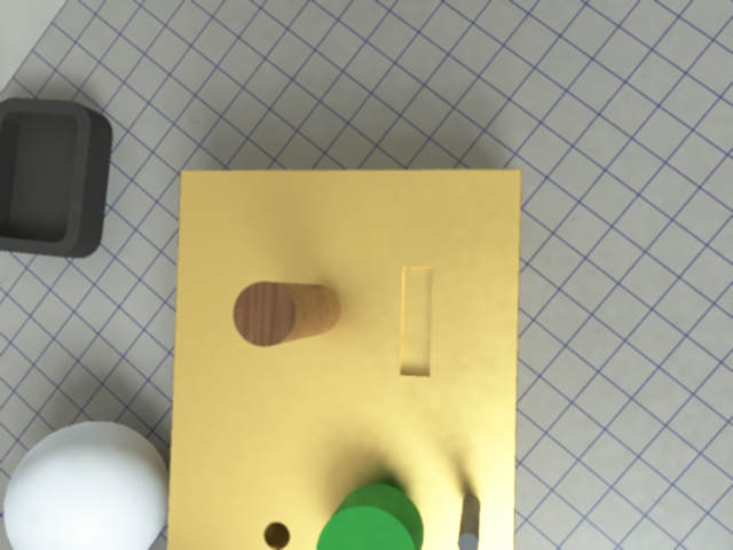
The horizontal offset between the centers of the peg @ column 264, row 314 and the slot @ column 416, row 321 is 4 centimeters.
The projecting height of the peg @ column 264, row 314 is 6 centimeters.
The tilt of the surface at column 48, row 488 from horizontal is 23°.
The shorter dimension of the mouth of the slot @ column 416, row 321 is 1 centimeter.
